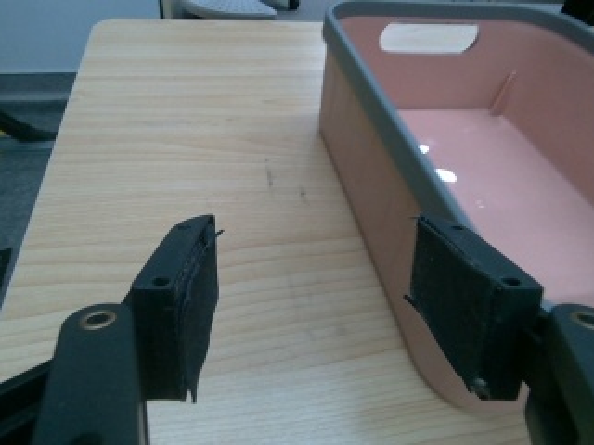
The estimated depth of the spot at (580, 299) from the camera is 23.9 centimeters.
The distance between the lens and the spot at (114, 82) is 34.5 centimeters.
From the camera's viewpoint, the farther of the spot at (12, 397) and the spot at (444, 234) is the spot at (444, 234).
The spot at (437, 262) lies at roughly 9.2 centimeters from the camera.
